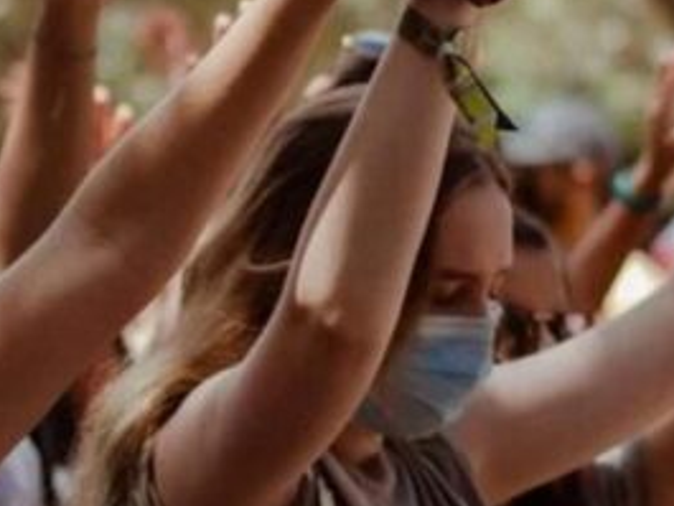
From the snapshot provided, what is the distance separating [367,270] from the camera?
4.13m

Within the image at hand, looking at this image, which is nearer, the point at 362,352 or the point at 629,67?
the point at 362,352

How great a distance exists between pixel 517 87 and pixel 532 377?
71.4 ft

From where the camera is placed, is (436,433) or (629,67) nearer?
(436,433)

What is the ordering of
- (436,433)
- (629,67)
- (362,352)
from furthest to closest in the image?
(629,67) > (436,433) > (362,352)

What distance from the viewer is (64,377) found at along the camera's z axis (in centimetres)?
421

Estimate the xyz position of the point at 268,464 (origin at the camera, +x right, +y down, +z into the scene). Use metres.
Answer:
(-0.08, 0.24, 4.21)

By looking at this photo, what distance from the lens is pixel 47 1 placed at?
227 inches

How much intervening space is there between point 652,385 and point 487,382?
0.73 feet

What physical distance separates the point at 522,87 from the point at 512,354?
2083 centimetres

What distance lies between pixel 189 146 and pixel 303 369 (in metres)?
0.28

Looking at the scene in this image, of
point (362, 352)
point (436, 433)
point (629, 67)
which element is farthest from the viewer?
point (629, 67)

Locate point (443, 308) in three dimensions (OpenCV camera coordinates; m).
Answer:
(0.13, 0.07, 4.68)

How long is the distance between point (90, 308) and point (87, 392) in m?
2.23

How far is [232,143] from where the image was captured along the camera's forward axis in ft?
13.8

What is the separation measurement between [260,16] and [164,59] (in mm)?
3563

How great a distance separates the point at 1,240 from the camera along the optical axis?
5882 mm

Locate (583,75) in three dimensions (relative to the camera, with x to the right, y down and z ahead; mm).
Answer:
(1668, -1204, 25391)

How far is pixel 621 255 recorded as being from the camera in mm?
7492

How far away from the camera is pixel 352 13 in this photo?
21907 millimetres

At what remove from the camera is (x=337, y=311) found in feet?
13.5

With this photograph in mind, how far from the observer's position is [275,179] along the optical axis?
473cm

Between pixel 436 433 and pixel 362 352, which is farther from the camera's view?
pixel 436 433
